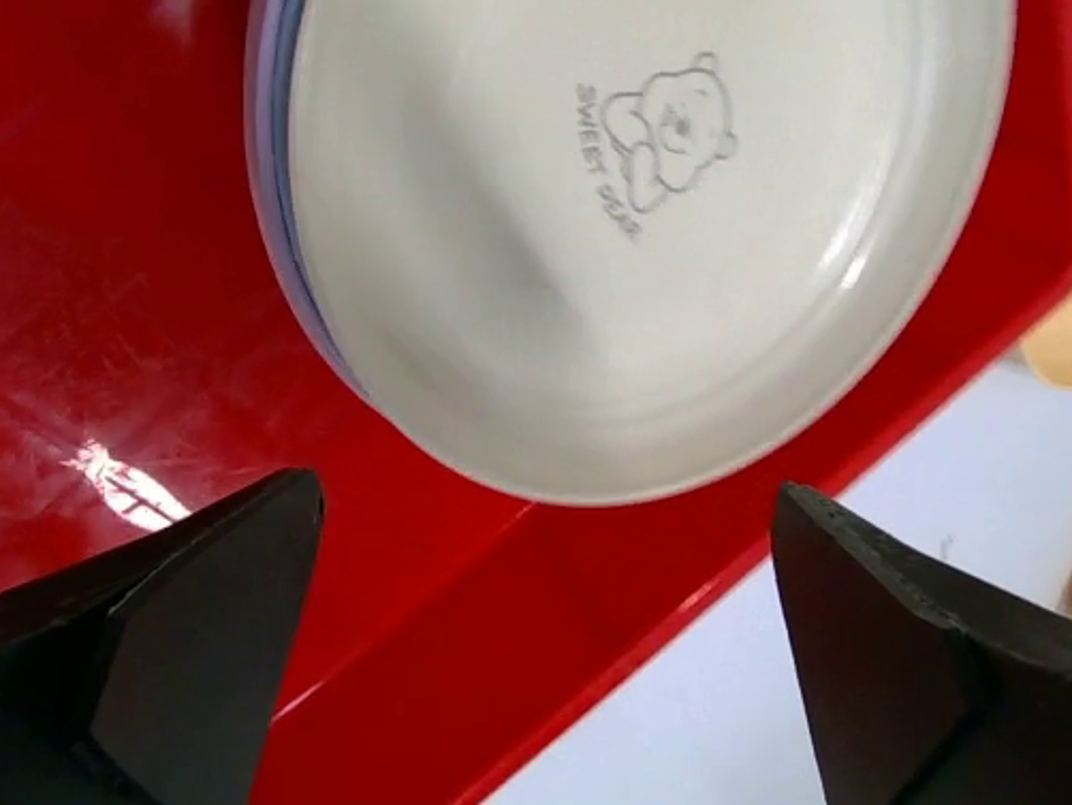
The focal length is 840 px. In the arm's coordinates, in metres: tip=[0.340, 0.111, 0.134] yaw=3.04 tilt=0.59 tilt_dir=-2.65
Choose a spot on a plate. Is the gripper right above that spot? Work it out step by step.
Plate: pixel (519, 282)
Spot straight below the gripper: (417, 340)
Offset right in the picture ≈ 0.027 m
Offset up in the picture ≈ 0.009 m
Picture right, in the arm's axes = (cos(yaw), sin(yaw)) = (cos(3.04), sin(3.04)) = (-0.995, 0.101)
Picture up, in the arm's axes = (-sin(yaw), cos(yaw)) = (-0.101, -0.995)
Move = offset right * picture right + offset up * picture up = 0.027 * (-0.995, 0.101) + 0.009 * (-0.101, -0.995) = (-0.028, -0.006) m
New position = tip + move = (0.340, 0.111) + (-0.028, -0.006) = (0.312, 0.105) m
Length of the move = sqrt((-0.028)^2 + (-0.006)^2) = 0.029 m
Lined up (within 0.02 m)? 0.029 >= 0.02, so no
